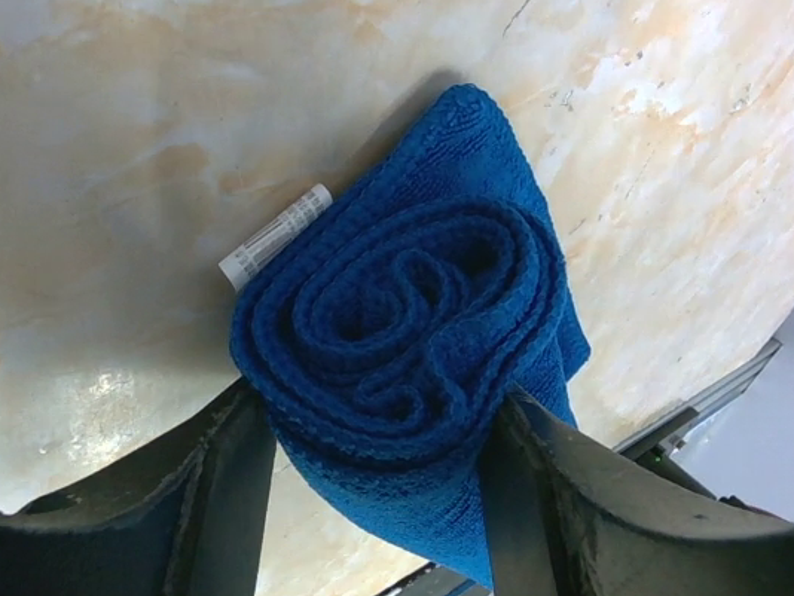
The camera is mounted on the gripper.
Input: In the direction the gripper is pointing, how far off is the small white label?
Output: 0.7 cm
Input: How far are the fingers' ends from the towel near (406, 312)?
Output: 2.9 cm
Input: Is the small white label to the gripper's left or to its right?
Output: left
